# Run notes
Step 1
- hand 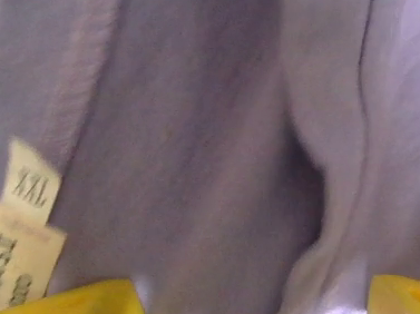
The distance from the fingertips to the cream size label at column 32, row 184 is 5 cm.
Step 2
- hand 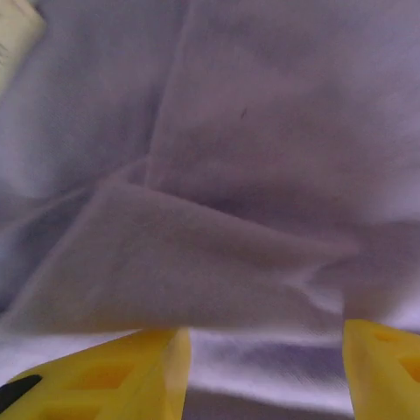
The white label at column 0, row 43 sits 8 cm from the camera.
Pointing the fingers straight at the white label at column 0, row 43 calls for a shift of 6 cm left and 7 cm up.
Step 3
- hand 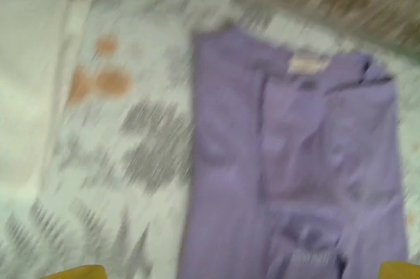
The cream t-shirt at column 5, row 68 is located 28 cm from the end effector's fingertips.
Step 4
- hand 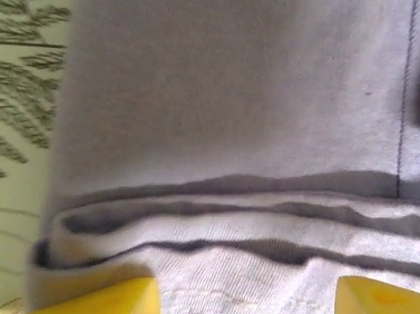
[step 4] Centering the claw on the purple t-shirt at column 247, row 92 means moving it 0 cm left and 4 cm up.
